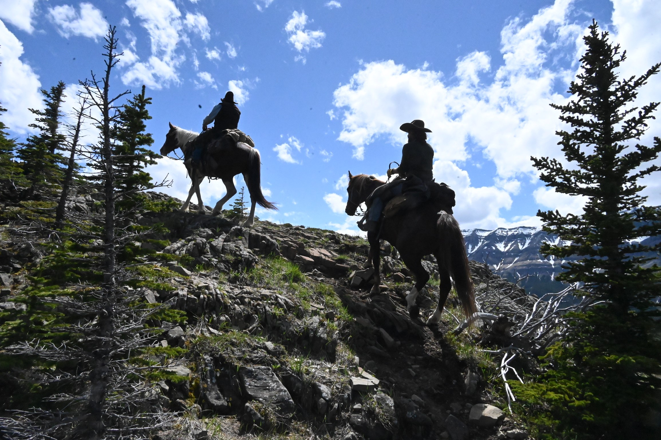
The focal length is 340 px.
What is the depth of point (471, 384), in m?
5.027
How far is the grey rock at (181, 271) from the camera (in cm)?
552.3
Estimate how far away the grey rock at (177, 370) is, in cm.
373.0
